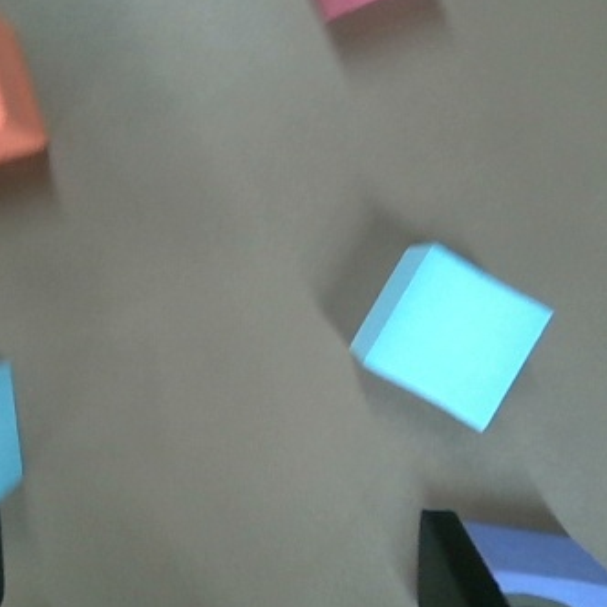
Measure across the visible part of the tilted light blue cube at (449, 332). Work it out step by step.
Actual size ≈ 6.0 cm
Endpoints: (414, 393), (484, 273)
Apparent size = √((484 − 414)² + (393 − 273)²) = 139 px
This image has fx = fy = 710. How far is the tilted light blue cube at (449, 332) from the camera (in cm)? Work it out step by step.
Depth = focal length × actual size ÷ apparent size = 710 × 6.0 ÷ 139 = 30.6 cm
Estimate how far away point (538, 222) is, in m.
0.36
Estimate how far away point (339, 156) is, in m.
0.37
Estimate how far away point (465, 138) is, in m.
0.36
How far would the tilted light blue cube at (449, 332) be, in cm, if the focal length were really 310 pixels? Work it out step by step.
Depth = focal length × actual size ÷ apparent size = 310 × 6.0 ÷ 139 = 13.4 cm
